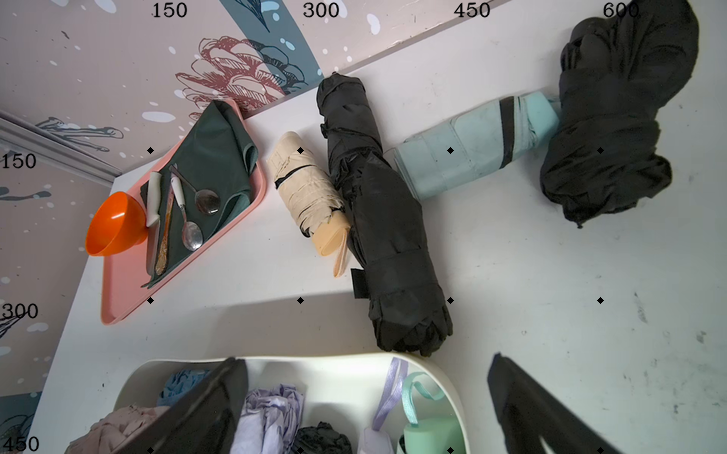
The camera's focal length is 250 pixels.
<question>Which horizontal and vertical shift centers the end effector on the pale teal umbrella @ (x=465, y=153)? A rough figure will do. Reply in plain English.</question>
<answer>99 mm right and 32 mm up.</answer>
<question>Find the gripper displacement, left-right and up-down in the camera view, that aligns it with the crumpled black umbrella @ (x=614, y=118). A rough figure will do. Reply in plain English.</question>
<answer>Approximately 184 mm right and 70 mm up.</answer>
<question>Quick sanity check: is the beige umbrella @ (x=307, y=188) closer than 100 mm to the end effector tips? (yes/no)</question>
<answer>no</answer>
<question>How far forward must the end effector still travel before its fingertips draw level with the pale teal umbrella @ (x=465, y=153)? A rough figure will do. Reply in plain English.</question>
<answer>Estimated 198 mm.</answer>
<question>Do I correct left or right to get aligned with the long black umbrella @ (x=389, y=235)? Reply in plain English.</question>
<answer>Right, I think.</answer>
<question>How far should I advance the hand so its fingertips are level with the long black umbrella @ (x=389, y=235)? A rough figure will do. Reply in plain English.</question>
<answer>It's 145 mm.</answer>
